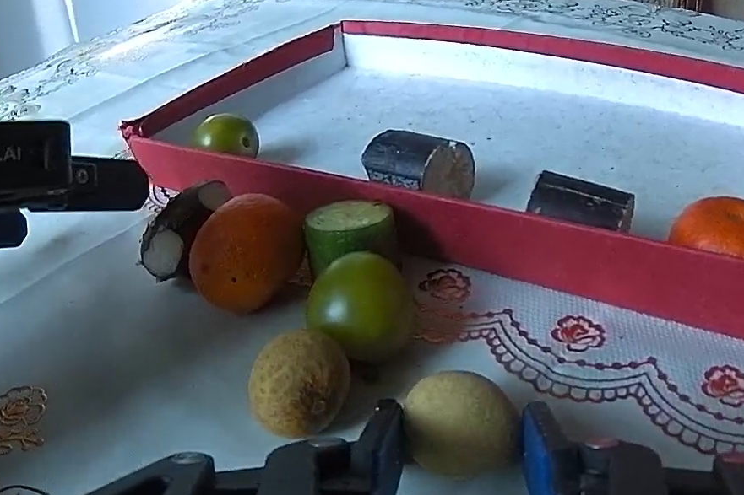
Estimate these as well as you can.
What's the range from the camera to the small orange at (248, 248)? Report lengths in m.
Approximately 0.207m.
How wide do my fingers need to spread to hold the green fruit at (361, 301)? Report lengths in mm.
About 33mm.
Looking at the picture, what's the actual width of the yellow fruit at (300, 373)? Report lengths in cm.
Around 2.8cm, I'd say.
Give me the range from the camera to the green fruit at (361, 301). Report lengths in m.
About 0.185m from the camera.
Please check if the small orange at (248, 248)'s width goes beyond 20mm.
Yes.
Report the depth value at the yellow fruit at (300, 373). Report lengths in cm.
About 16.8cm from the camera.
